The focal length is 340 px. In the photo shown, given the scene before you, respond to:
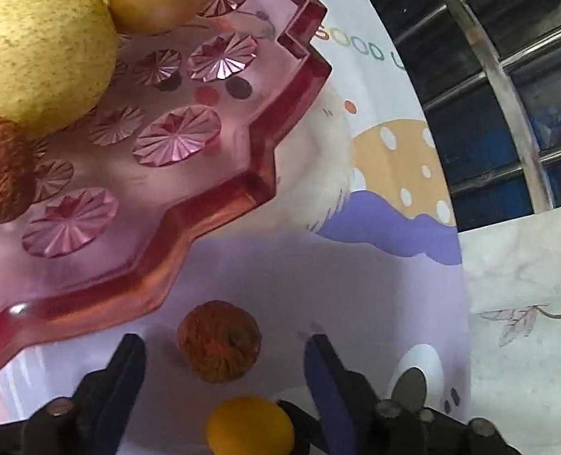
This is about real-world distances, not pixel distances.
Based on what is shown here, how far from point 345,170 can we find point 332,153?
0.50 inches

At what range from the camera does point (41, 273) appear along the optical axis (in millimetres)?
59

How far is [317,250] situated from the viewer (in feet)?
0.57

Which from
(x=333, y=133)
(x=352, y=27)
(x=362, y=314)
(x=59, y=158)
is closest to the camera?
(x=59, y=158)

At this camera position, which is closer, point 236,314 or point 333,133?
point 236,314

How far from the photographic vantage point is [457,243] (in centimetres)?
25.3

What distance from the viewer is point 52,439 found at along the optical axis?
5.0cm

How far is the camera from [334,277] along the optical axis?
17.7cm

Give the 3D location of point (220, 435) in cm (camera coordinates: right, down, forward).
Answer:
(-2.0, 7.6, 10.6)

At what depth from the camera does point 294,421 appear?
0.13 m

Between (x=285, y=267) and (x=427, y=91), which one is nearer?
(x=285, y=267)

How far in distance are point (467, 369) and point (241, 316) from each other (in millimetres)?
223

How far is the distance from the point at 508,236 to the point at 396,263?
102 millimetres

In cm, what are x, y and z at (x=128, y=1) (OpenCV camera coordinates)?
(-4.8, -8.0, 9.0)

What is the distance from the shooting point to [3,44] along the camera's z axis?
0.196 feet

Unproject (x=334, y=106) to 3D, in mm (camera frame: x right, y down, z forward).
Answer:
(37, -79, 211)

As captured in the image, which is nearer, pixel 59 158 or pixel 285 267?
pixel 59 158

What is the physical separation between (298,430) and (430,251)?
16.0 cm

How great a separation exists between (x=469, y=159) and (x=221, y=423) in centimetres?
40.2

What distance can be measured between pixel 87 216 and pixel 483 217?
0.41 metres

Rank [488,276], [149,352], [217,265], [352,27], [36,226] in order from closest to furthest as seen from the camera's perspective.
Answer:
[36,226] → [149,352] → [217,265] → [488,276] → [352,27]

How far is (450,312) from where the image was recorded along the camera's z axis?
23.1cm

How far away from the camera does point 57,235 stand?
0.07 meters
